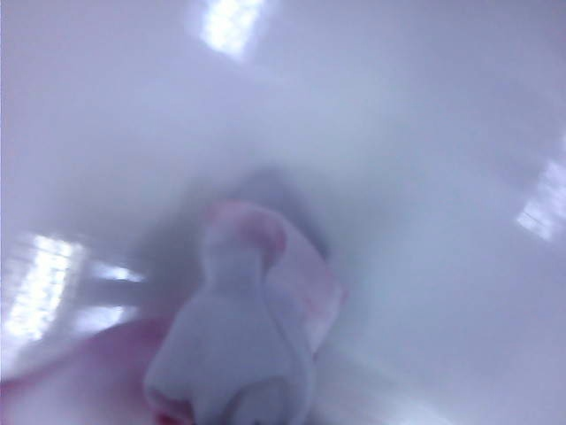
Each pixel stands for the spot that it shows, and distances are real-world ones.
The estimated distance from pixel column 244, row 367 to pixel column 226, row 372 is 0.4 cm.
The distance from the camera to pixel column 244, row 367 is 10.1 cm.
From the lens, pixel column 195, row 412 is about 9.8 cm away.
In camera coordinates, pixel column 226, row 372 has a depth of 9.9 cm.
